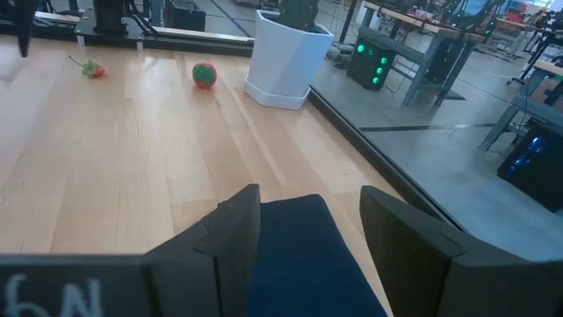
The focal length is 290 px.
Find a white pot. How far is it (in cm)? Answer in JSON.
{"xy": [290, 49], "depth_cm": 46.1}
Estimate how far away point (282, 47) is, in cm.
46.3
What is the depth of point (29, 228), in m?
0.23
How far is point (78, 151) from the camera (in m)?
0.32
